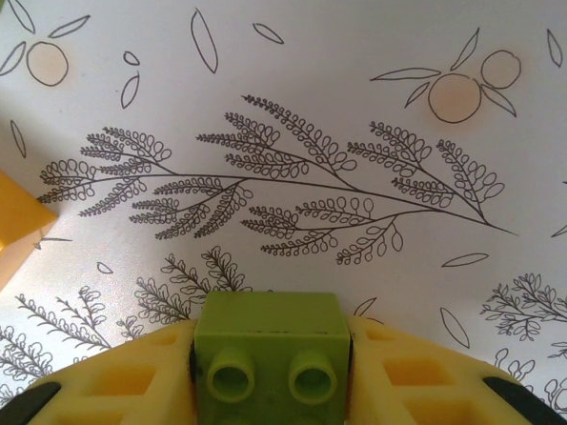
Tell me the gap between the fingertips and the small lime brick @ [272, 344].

0.7 in in a straight line.

